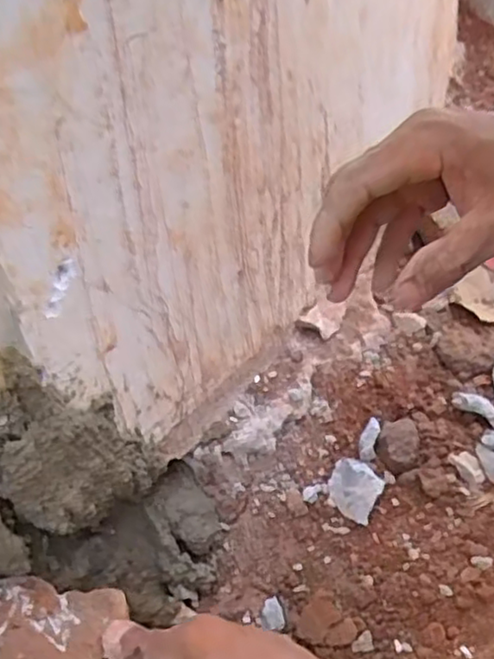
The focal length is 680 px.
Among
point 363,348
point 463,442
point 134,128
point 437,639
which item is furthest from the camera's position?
point 363,348

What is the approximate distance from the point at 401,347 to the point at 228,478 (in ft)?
0.690

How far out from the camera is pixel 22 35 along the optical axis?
26.6cm

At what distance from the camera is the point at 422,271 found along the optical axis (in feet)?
1.064

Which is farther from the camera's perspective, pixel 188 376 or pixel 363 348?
pixel 363 348

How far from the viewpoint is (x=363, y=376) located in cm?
52.5

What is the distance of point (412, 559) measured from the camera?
41.4 centimetres

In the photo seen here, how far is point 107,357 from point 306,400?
186 millimetres

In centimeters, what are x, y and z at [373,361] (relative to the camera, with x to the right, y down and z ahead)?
(10.3, 2.9, 54.9)

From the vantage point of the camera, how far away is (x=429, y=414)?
51.7 cm

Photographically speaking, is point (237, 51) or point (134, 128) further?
point (237, 51)

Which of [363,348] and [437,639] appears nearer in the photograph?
[437,639]

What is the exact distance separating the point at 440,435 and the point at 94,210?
1.021ft

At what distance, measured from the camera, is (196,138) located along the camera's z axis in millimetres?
379

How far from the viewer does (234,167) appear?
0.418 meters

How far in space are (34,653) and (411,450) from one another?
282mm

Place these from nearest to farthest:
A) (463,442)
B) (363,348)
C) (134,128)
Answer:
(134,128)
(463,442)
(363,348)

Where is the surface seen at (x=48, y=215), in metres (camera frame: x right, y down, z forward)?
(-0.084, -0.047, 0.293)

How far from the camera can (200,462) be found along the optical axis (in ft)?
1.424

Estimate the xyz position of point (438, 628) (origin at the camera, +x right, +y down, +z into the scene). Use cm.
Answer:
(11.2, 17.5, 38.0)

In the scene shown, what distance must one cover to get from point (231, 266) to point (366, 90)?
0.283 meters

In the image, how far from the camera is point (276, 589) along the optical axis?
0.418 meters

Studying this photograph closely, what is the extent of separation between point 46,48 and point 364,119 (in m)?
0.406
